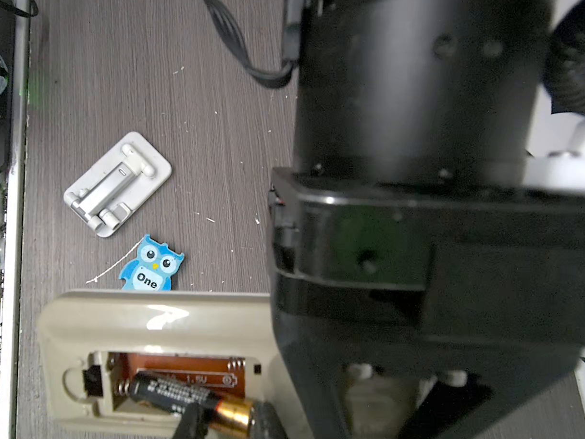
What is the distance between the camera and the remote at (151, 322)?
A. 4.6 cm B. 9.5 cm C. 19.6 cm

B

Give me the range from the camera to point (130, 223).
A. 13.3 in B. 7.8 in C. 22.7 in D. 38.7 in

A

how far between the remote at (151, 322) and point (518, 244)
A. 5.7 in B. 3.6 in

B

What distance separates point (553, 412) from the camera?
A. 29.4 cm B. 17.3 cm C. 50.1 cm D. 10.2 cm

C

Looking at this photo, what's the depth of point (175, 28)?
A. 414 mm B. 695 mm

A

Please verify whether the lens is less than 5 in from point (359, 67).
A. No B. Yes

B

